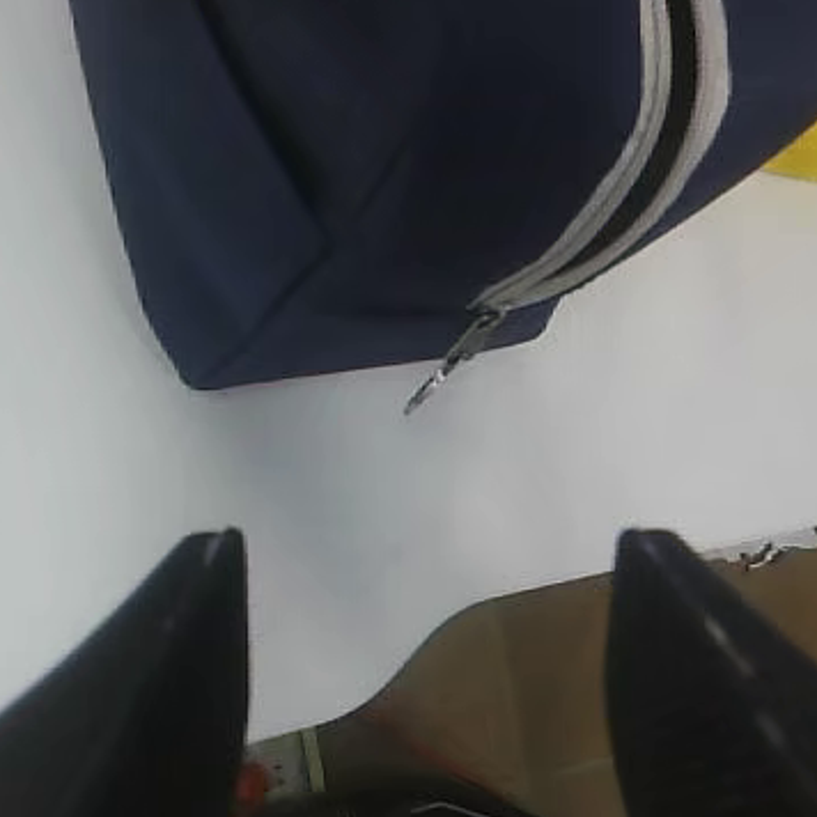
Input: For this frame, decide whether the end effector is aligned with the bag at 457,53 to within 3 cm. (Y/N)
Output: N
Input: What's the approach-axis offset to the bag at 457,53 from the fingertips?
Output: 12 cm
